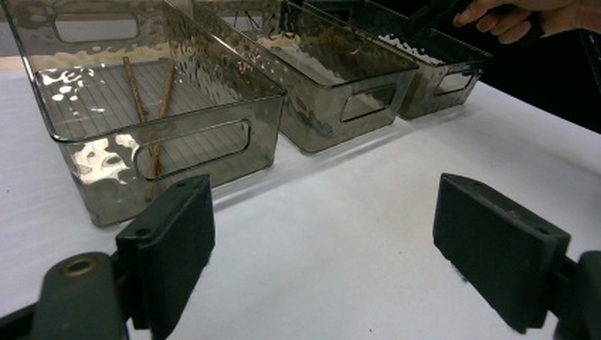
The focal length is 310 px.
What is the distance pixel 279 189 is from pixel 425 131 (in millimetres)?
229

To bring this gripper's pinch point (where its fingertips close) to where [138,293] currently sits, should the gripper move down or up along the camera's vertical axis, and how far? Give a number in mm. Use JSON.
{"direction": "down", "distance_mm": 19}

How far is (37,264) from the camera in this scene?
0.600ft

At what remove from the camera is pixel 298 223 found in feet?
0.797

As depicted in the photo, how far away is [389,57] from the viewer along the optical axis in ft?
1.207

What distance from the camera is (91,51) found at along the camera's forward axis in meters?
0.363

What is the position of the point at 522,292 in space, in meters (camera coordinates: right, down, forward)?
(0.049, 0.027, 0.068)

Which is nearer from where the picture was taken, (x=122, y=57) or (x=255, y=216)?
(x=255, y=216)

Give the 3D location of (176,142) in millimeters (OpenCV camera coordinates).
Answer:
(-117, -26, 289)

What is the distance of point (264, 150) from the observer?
0.265 m

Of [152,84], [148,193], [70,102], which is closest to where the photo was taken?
[148,193]

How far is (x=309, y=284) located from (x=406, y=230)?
101 mm

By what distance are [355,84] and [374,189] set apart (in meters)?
0.099

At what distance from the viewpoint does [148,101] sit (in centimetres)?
33.4

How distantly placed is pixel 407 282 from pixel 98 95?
0.350 meters

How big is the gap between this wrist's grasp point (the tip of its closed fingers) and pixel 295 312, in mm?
110

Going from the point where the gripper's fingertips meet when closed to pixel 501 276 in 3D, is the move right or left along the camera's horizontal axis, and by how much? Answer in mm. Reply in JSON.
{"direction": "right", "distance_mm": 38}

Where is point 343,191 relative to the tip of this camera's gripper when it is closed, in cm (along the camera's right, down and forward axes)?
(3.0, 1.2, 16.6)

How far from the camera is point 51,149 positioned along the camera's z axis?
0.258m

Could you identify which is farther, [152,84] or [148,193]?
[152,84]

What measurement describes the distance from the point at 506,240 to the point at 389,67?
33.8cm

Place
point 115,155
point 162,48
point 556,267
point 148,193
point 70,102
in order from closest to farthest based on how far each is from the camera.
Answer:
point 556,267 → point 115,155 → point 148,193 → point 70,102 → point 162,48

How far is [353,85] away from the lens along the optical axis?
0.924 ft

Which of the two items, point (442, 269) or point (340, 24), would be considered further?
point (340, 24)

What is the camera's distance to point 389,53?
367mm

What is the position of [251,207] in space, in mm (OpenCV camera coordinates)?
(-39, 30, 247)

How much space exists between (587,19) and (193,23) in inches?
15.98
